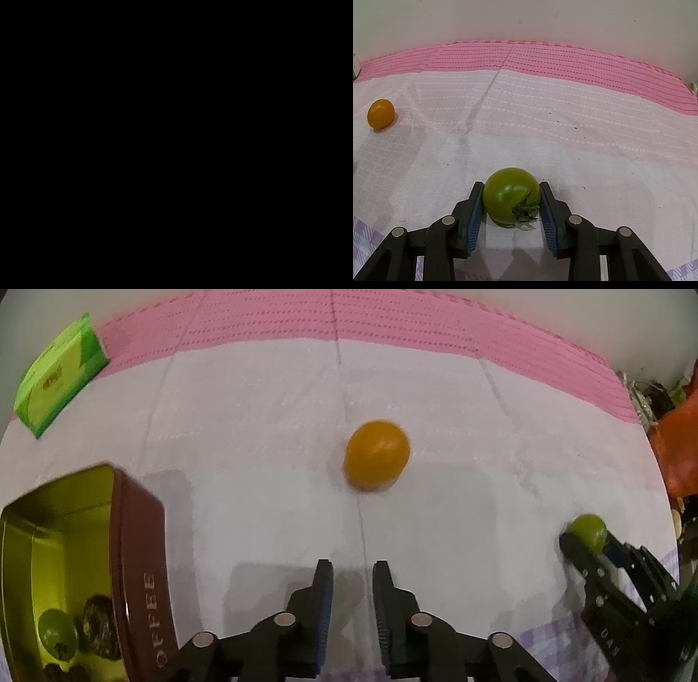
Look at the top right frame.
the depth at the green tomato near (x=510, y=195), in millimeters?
approximately 95 millimeters
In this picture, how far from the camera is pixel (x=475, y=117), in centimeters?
approximately 17.3 centimeters
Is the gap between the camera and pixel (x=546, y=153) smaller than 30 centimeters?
yes
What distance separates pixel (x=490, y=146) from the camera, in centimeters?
approximately 15.0 centimeters
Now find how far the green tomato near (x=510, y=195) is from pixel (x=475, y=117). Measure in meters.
approximately 0.105 meters
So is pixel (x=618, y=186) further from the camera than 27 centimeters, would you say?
no
